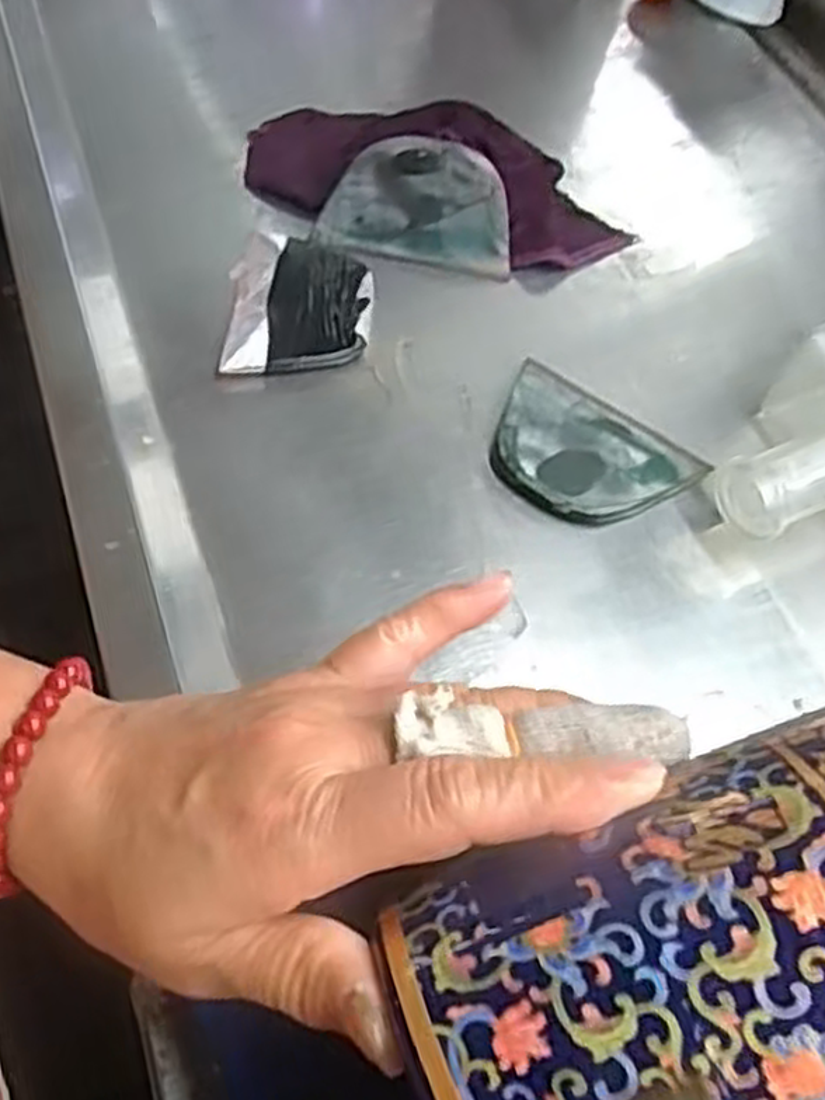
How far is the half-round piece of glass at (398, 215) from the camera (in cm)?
46.0
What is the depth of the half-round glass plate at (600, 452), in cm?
39.6
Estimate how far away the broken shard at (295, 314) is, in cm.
43.9
